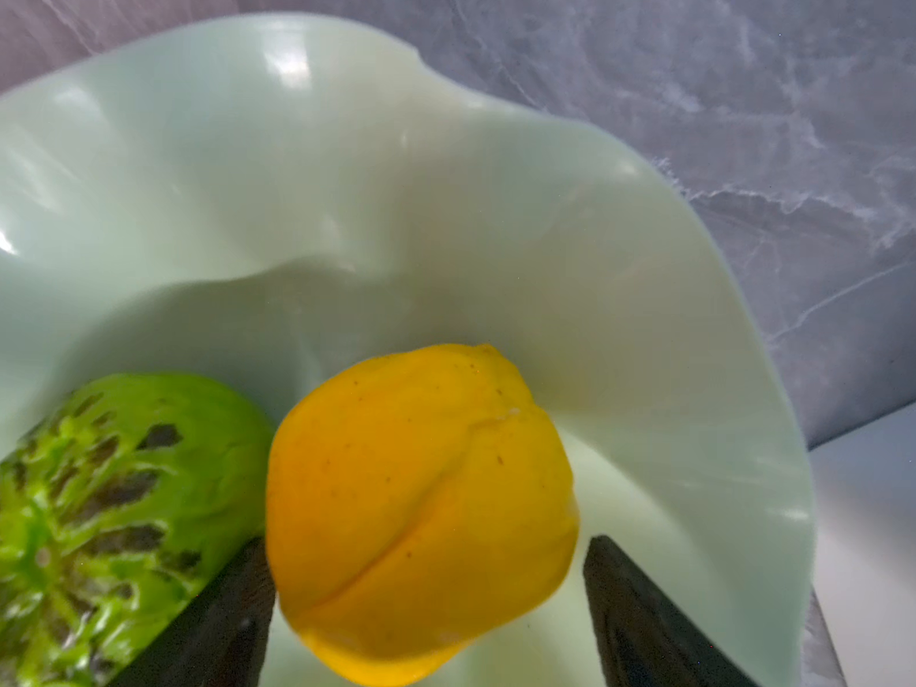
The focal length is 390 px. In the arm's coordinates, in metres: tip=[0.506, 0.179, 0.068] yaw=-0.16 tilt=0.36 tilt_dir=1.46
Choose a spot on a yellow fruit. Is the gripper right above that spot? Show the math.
Yellow fruit: pixel (416, 508)
Going straight down, the gripper lands at: (432, 557)
Error right in the picture ≈ -0.003 m
Error up in the picture ≈ 0.021 m
Picture right, in the arm's axes = (cos(yaw), sin(yaw)) = (cos(-0.16), sin(-0.16)) = (0.987, -0.159)
Picture up, in the arm's axes = (-sin(yaw), cos(yaw)) = (0.159, 0.987)
Move = error right * picture right + error up * picture up = -0.003 * (0.987, -0.159) + 0.021 * (0.159, 0.987) = (0.000, 0.021) m
New position = tip + move = (0.506, 0.179) + (0.000, 0.021) = (0.506, 0.200) m
Distance to move = sqrt(0.000^2 + 0.021^2) = 0.021 m
Lined up (within 0.02 m)? 0.021 >= 0.02, so no
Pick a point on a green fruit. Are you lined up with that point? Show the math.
Green fruit: pixel (88, 528)
Going straight down, the gripper lands at: (432, 557)
Error right in the picture ≈ -0.067 m
Error up in the picture ≈ 0.018 m
Picture right, in the arm's axes = (cos(yaw), sin(yaw)) = (cos(-0.16), sin(-0.16)) = (0.987, -0.159)
Picture up, in the arm's axes = (-sin(yaw), cos(yaw)) = (0.159, 0.987)
Move = error right * picture right + error up * picture up = -0.067 * (0.987, -0.159) + 0.018 * (0.159, 0.987) = (-0.063, 0.028) m
New position = tip + move = (0.506, 0.179) + (-0.063, 0.028) = (0.443, 0.207) m
Distance to move = sqrt((-0.063)^2 + 0.028^2) = 0.069 m
Lined up (within 0.02 m)? 0.069 >= 0.02, so no
